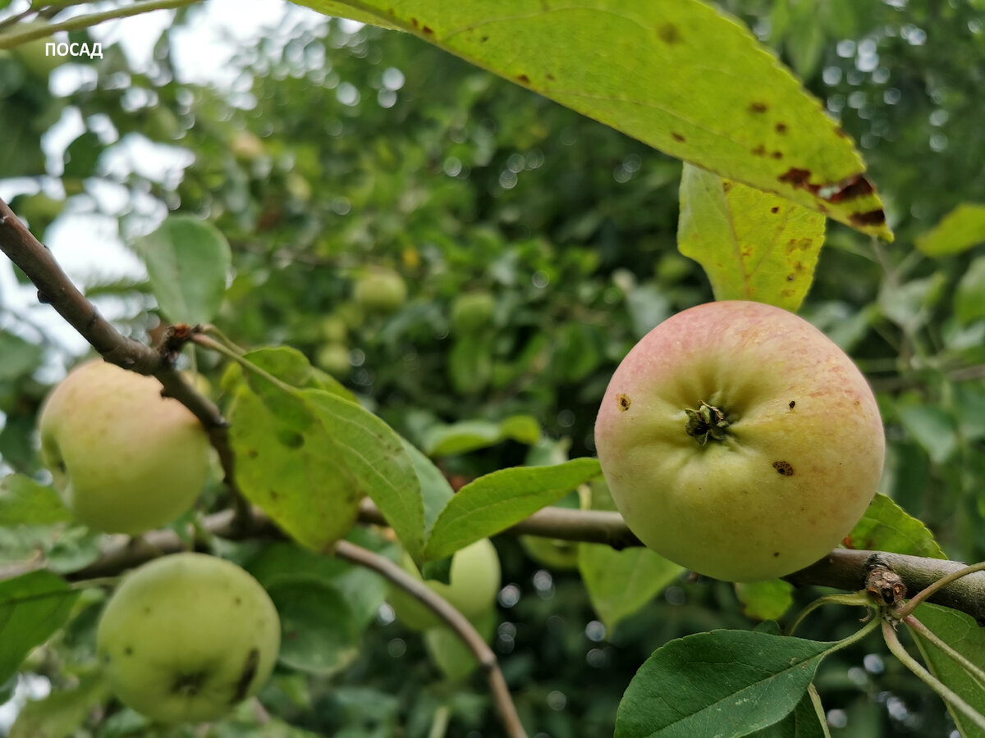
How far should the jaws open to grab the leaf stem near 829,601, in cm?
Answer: 0.2 centimetres
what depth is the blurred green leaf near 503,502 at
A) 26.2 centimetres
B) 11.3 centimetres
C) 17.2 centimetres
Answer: A
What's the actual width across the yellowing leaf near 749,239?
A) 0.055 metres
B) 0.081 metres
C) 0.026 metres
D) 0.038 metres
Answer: D
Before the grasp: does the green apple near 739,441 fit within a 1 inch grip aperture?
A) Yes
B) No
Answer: B
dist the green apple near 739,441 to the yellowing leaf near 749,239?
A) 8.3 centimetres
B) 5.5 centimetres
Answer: B
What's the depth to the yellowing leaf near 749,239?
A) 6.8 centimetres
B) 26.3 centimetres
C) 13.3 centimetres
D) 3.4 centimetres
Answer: B
